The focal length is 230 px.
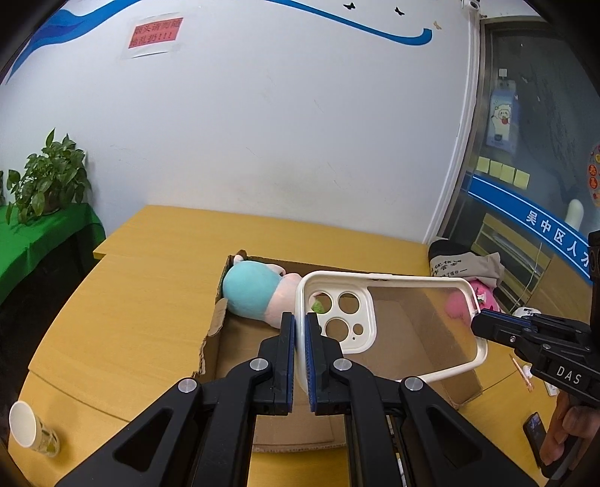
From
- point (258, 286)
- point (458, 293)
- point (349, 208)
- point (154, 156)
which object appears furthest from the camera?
point (349, 208)

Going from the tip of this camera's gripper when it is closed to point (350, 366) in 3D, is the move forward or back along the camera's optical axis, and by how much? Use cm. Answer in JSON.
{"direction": "back", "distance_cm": 5.3}

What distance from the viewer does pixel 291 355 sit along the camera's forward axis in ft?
0.283

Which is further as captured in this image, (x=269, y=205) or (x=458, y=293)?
(x=269, y=205)

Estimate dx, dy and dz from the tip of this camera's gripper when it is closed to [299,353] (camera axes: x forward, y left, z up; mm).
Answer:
(-23, -1, -12)

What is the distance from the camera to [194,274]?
501 millimetres

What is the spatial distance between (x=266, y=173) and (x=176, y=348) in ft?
2.245

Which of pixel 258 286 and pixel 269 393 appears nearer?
pixel 269 393

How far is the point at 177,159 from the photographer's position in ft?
2.400

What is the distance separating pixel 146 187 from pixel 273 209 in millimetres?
545

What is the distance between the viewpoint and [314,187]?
867mm

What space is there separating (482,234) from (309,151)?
87.2 cm

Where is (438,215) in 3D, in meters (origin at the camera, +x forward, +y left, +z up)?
(0.990, -0.712, 0.216)

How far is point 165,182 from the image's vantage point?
76.8cm

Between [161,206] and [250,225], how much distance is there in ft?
1.296

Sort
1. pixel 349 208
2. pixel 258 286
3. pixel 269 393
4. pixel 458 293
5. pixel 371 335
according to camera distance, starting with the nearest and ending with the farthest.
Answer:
pixel 269 393
pixel 371 335
pixel 458 293
pixel 258 286
pixel 349 208

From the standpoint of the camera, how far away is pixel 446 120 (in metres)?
0.744

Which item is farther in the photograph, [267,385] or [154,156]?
[154,156]

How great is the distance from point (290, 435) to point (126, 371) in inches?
10.34

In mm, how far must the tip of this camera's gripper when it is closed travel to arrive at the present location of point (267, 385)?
60

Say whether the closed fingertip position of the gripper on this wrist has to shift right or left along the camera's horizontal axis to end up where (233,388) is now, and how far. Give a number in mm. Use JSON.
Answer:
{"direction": "left", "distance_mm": 20}

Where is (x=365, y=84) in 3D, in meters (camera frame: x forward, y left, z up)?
(0.661, -0.257, 0.656)

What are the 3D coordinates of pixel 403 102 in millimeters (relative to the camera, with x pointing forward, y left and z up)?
(702, -431, 632)

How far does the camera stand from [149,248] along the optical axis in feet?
1.779

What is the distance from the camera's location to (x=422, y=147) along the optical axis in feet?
2.659

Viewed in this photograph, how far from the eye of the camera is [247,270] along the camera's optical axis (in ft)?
1.245

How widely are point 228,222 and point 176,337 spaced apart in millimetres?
516
